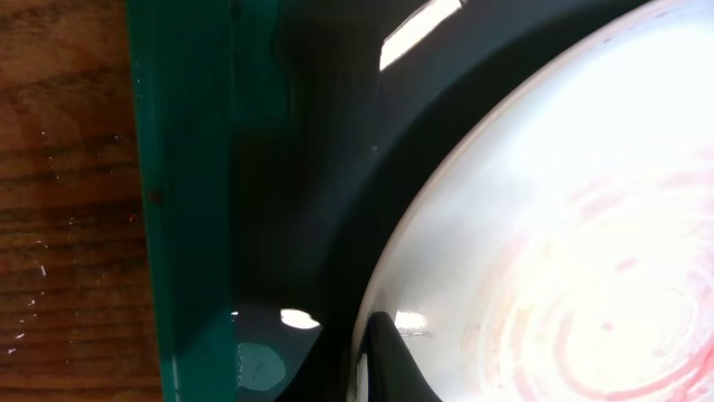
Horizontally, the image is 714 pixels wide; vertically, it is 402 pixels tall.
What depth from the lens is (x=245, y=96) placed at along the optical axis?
7.9cm

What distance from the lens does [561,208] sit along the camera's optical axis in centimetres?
9.5

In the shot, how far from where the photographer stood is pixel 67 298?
0.308 feet

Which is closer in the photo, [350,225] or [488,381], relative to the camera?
[350,225]

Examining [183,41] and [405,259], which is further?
[405,259]

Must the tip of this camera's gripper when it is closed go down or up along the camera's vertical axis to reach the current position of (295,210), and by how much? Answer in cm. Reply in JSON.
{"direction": "up", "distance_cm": 3.2}

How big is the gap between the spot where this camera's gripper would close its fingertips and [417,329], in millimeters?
19

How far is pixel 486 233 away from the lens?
0.094 m

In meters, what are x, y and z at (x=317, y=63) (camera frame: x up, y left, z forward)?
(0.030, 0.009, 0.079)

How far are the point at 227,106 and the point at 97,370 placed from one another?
0.086 m

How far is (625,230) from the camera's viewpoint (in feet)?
0.324

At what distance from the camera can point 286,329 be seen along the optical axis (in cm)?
10.0

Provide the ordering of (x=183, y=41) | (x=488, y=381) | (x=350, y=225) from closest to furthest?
1. (x=183, y=41)
2. (x=350, y=225)
3. (x=488, y=381)

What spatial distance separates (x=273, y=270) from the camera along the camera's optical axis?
9.3 cm

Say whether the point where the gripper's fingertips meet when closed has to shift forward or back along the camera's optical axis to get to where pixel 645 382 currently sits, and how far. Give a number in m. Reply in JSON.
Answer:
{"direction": "forward", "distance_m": 0.023}

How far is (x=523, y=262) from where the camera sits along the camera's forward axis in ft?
0.324

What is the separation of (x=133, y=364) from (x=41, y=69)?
0.079m

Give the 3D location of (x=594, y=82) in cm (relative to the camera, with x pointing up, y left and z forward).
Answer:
(2.9, -5.7, 8.7)

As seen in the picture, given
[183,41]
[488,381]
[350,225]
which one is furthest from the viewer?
[488,381]

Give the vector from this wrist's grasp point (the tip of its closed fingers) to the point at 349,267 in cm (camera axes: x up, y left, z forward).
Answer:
(1.7, 0.2, 0.0)

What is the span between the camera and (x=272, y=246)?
0.299 feet

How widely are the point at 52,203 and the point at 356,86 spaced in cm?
7.7

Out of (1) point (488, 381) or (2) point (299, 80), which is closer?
(2) point (299, 80)

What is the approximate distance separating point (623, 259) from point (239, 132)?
0.357 feet

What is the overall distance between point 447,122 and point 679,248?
0.260ft

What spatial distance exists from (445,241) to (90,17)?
9.4cm

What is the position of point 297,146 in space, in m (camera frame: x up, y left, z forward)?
(0.013, 0.014, 0.084)
